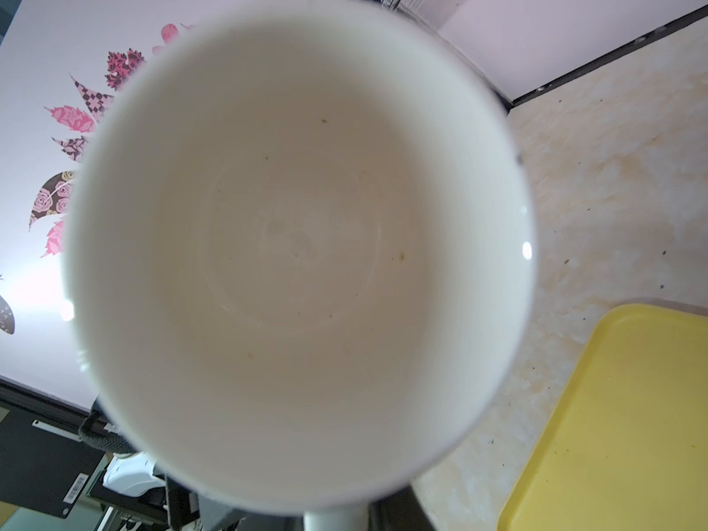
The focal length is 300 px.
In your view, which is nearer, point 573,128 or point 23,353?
point 573,128

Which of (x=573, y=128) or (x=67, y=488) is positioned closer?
(x=573, y=128)

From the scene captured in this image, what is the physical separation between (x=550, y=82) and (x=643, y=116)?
28.1 cm

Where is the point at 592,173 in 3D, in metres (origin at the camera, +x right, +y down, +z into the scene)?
(0.323, -0.118, 0.423)

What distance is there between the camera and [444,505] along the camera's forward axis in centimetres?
40.1

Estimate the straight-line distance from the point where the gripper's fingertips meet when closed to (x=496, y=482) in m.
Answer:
0.360

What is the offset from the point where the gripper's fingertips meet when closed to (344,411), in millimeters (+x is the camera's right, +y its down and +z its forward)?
(5, -11, -16)

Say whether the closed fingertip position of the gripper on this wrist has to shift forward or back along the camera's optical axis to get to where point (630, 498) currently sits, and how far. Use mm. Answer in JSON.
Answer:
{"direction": "forward", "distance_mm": 164}

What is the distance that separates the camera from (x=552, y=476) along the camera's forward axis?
1.021 feet

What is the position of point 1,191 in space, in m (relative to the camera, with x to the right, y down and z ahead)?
(-0.689, -0.134, 0.525)

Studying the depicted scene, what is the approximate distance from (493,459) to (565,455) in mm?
85

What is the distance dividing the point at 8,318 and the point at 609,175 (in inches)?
41.83

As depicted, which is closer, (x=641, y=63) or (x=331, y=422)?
(x=331, y=422)

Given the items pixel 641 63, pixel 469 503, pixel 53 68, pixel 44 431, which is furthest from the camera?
pixel 44 431

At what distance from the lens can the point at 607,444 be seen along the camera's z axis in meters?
0.287

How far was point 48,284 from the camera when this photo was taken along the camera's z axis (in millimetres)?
568

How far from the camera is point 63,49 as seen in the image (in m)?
0.516

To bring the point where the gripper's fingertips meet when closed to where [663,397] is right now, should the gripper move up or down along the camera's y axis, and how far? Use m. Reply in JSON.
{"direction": "down", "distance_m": 0.055}

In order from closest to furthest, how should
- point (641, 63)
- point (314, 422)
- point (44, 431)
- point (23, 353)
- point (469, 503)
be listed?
point (314, 422), point (469, 503), point (641, 63), point (23, 353), point (44, 431)

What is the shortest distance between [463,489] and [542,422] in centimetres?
13.0

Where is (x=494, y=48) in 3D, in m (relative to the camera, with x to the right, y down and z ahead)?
(0.289, -0.422, 0.619)

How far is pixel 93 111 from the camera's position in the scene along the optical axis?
1.785ft

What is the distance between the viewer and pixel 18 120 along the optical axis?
0.515 m

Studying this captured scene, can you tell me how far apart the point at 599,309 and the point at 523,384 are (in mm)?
114

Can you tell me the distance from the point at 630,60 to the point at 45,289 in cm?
109.2

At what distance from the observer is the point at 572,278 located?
15.16 inches

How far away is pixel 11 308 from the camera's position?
1.830ft
